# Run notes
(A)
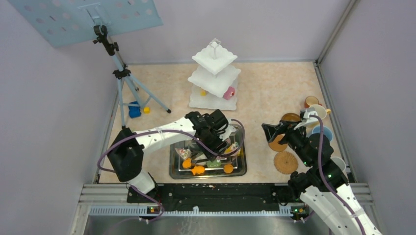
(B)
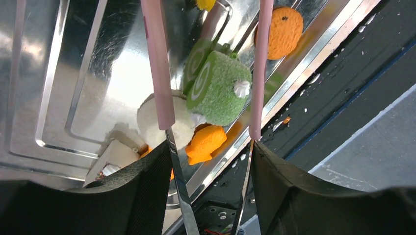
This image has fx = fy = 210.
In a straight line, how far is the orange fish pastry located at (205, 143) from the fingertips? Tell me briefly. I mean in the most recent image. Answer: About 73 mm.
